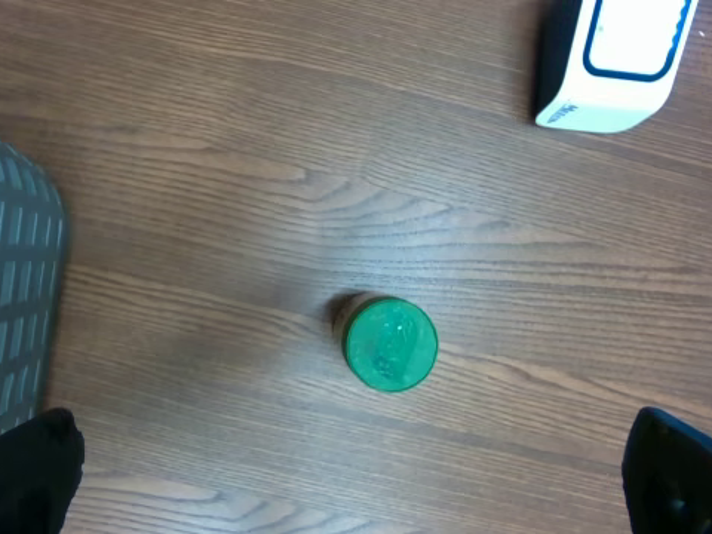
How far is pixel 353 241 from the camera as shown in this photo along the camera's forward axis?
0.419 metres

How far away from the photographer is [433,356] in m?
0.341

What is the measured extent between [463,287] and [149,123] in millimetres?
305

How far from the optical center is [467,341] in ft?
1.421

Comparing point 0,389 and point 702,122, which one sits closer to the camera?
point 0,389

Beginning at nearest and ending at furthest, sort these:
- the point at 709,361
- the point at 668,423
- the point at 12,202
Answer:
the point at 668,423 < the point at 12,202 < the point at 709,361

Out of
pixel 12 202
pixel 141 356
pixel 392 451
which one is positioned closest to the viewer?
pixel 12 202

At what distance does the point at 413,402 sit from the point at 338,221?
6.72 inches

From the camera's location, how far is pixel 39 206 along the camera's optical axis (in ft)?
0.987

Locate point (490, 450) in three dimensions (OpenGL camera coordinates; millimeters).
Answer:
(119, -163, -435)

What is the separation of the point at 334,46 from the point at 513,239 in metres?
0.232

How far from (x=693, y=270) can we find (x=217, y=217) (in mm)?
437

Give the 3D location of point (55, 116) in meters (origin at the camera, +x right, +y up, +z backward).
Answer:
(-0.251, 0.126, -0.385)

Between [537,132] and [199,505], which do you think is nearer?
[199,505]

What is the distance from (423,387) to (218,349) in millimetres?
181

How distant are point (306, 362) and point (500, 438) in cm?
18.7

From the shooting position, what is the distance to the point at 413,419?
1.396 feet

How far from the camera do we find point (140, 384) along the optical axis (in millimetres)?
393

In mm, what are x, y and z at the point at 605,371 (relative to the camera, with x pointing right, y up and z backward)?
(226, -95, -451)

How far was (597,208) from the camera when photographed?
0.452m

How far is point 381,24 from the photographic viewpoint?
1.397 ft

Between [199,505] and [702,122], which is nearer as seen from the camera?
[199,505]

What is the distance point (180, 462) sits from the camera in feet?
1.303
